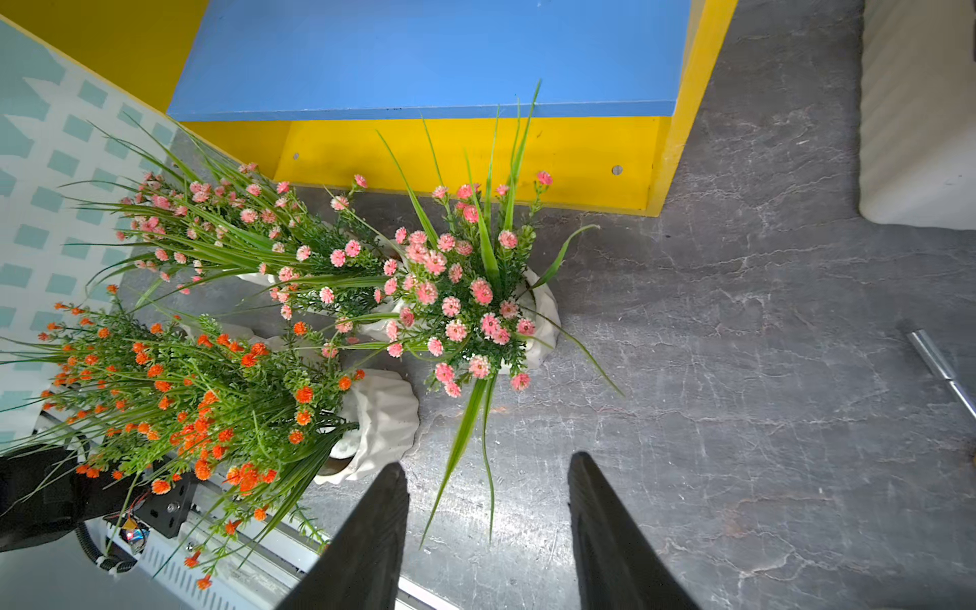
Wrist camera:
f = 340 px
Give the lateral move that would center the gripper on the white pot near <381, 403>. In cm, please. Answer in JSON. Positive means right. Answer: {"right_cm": -8.9}
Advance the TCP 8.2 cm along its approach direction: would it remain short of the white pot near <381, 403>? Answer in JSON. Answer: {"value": true}
